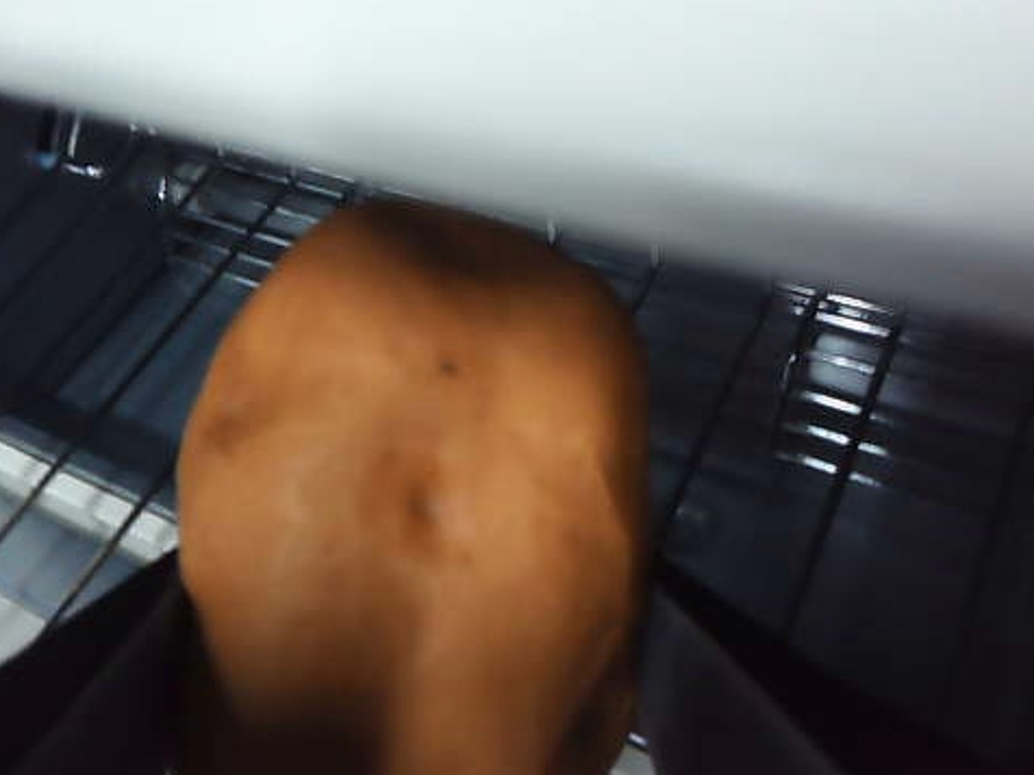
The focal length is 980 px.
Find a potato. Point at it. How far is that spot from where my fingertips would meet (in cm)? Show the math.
Where the fingertips would meet: pixel (422, 569), depth ≈ 13.4 cm
Potato: pixel (413, 459), depth ≈ 9.8 cm
Forward = object depth - fingertip depth = 9.8 - 13.4 = -3.6 cm
Right of the fingertips ≈ -0.1 cm
Down from the fingertips ≈ -1.8 cm
Total distance = sqrt(forward^2 + right^2 + down^2) = sqrt((-3.6)^2 + (-0.1)^2 + (-1.8)^2) = 4.0 cm
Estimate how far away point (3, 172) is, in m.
0.239
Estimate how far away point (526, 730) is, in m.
0.100
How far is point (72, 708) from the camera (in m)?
0.090
